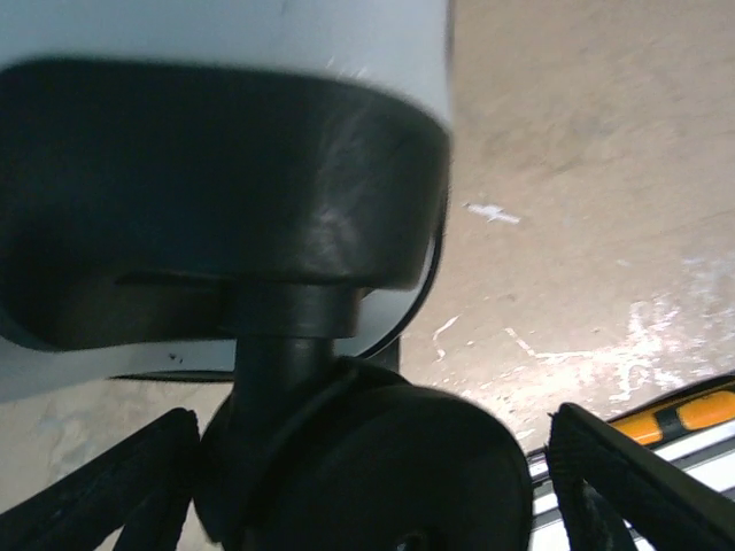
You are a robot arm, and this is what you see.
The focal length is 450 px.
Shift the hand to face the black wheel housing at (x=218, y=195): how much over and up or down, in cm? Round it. Roughly 2 centimeters to the left and 5 centimeters up.
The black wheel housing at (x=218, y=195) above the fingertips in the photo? Yes.
